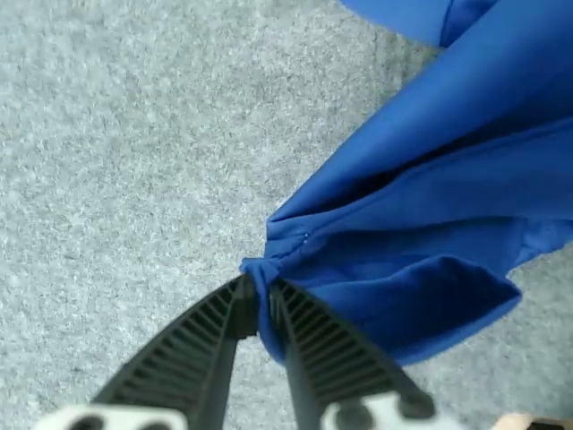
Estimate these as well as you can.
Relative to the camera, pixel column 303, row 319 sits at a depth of 11.0 cm.
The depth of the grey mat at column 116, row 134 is 25.2 cm.
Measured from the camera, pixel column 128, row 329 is 26.8 cm away.
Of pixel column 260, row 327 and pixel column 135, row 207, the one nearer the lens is pixel column 260, row 327.
